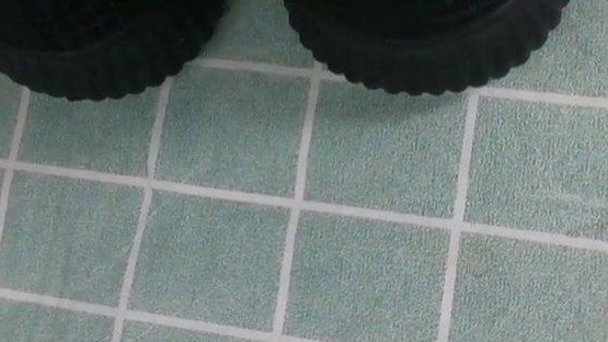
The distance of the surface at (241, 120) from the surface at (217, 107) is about 9 millimetres.
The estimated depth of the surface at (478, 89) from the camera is 287 millimetres.
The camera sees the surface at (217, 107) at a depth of 308 millimetres.
